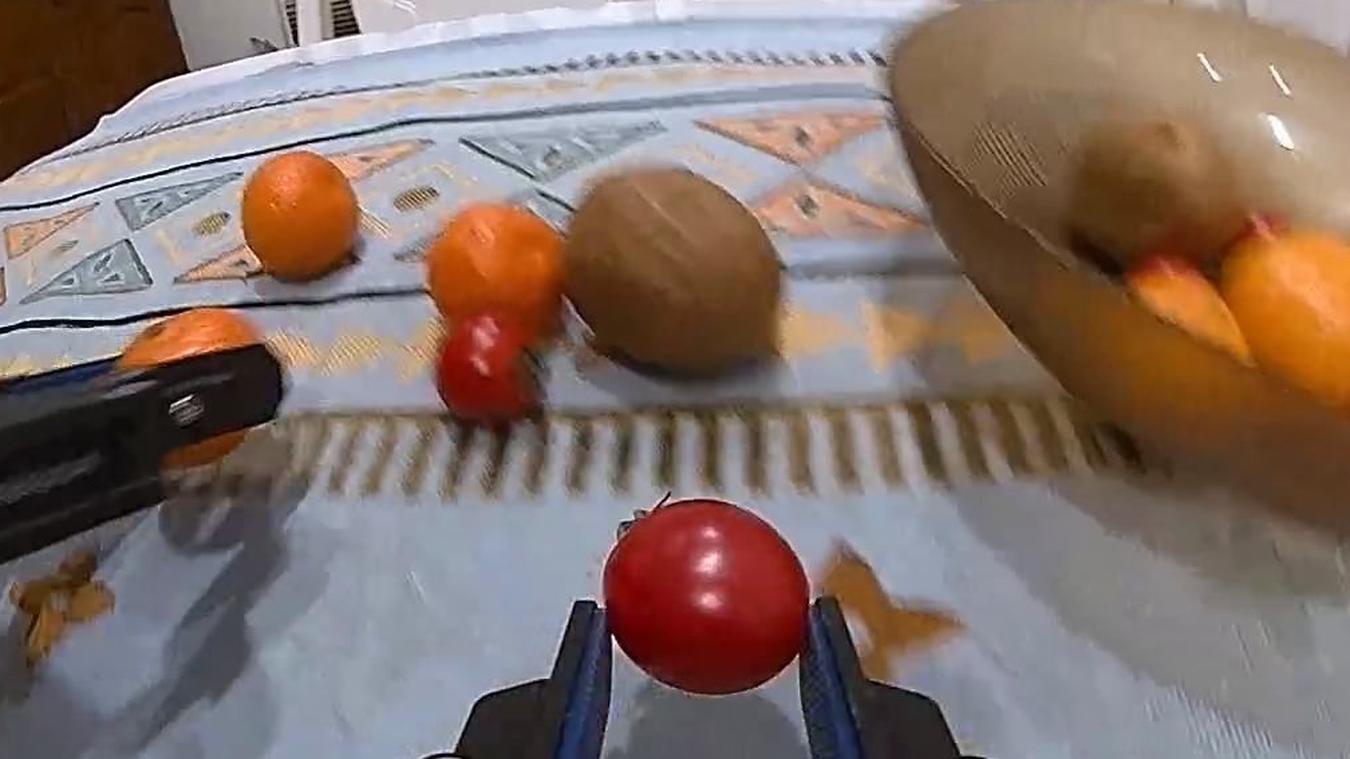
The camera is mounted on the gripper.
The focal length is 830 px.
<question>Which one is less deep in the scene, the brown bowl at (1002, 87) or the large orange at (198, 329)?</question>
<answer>The large orange</answer>
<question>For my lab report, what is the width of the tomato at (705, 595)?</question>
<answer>Approx. 2.8 cm</answer>
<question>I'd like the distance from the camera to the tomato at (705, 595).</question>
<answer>Approx. 10.5 cm</answer>
